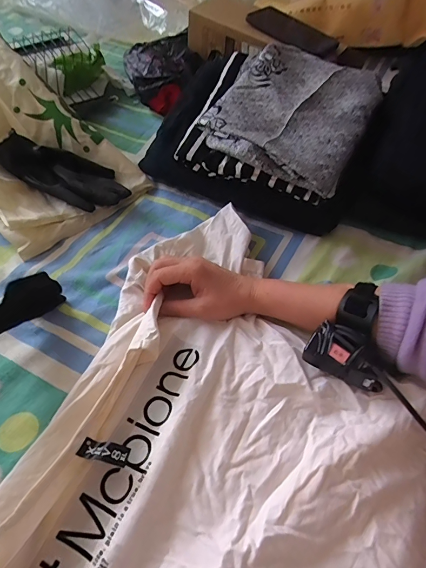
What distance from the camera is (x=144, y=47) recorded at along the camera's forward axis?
69.5 cm

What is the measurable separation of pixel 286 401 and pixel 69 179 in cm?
40.3

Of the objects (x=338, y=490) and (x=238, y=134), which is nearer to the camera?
(x=338, y=490)

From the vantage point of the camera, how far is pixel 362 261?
0.486 m

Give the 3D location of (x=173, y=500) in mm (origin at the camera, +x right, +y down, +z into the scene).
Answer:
(-33, 183, 312)

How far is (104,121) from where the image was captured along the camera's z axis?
665 millimetres

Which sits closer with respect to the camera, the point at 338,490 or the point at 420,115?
the point at 338,490

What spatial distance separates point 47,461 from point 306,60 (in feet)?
2.046

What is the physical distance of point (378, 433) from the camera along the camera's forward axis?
33.0 cm

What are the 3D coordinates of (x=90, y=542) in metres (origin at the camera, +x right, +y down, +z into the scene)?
(-0.099, 0.208, 0.298)

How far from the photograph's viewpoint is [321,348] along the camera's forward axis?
0.359m

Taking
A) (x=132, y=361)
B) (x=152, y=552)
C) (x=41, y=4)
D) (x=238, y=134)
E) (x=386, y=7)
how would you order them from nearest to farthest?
(x=152, y=552), (x=132, y=361), (x=238, y=134), (x=386, y=7), (x=41, y=4)

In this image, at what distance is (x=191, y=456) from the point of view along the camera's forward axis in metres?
0.333

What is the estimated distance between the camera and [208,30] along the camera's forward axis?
2.239 ft

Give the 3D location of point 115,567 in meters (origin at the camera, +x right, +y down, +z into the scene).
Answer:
(-0.073, 0.212, 0.276)

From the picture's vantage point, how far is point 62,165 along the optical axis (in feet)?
1.709

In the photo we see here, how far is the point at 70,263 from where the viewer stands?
463 mm

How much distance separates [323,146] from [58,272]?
1.200ft

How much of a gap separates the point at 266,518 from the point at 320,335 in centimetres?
16.7

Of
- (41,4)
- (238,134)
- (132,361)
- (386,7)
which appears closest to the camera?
(132,361)

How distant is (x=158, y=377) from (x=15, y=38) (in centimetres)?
89.7

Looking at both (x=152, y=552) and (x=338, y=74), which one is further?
(x=338, y=74)

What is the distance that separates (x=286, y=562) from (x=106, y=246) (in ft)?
1.260
